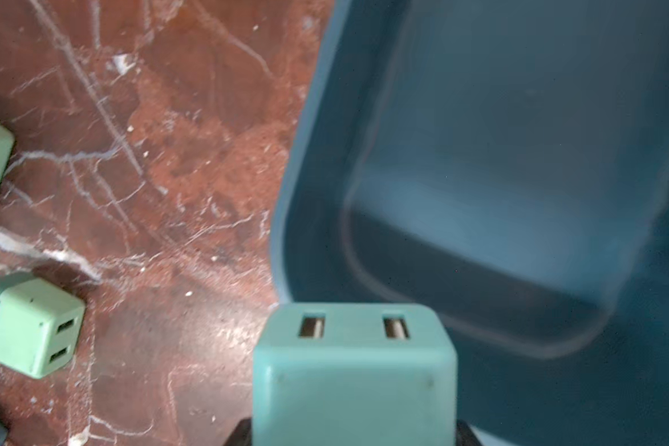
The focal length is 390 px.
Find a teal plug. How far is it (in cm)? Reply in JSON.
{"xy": [356, 366], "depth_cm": 7.1}
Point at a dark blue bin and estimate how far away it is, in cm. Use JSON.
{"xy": [603, 126], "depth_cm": 17.3}
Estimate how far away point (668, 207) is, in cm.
16.9
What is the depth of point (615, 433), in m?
0.139
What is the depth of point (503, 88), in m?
0.178
